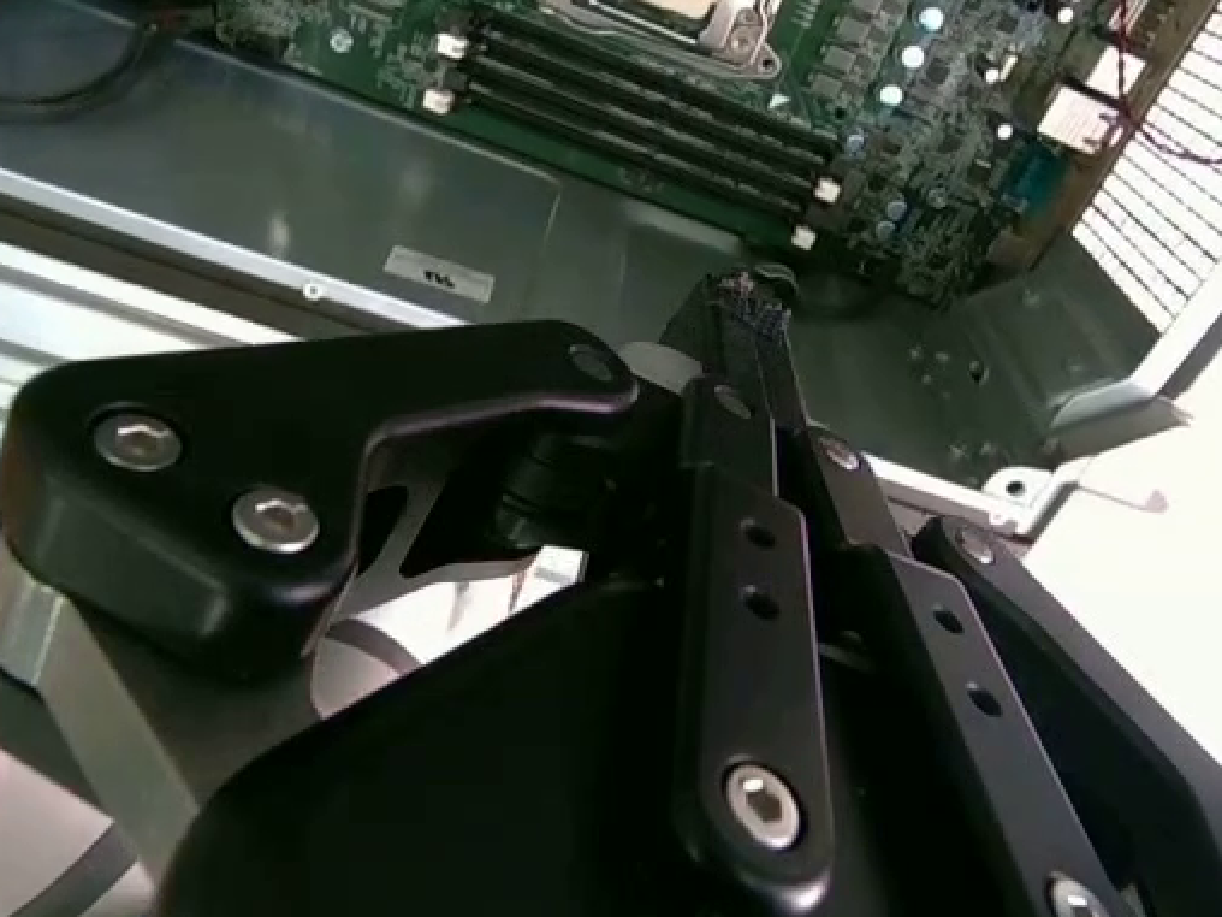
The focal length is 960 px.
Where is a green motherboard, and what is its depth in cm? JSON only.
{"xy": [835, 39], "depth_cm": 33.6}
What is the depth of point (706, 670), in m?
0.07
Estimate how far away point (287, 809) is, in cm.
5.8
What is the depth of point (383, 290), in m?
0.25
